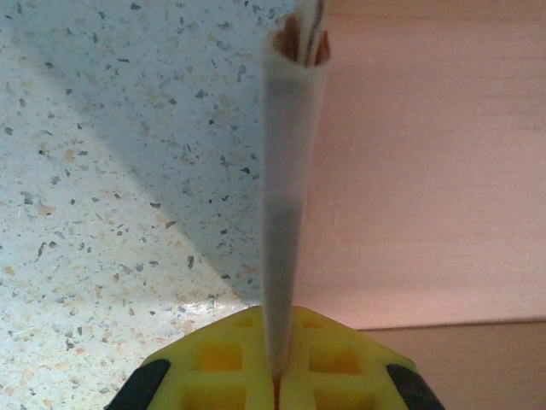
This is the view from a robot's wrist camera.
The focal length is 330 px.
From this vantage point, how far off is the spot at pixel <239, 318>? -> 8.2 centimetres
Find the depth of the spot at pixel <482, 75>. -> 10.1 centimetres
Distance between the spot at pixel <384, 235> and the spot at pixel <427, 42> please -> 6.1 centimetres
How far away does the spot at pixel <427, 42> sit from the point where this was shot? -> 9.8 centimetres
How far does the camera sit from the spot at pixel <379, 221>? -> 10.9 centimetres
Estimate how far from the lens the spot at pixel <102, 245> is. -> 10.8 centimetres
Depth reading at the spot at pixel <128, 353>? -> 11.7 centimetres
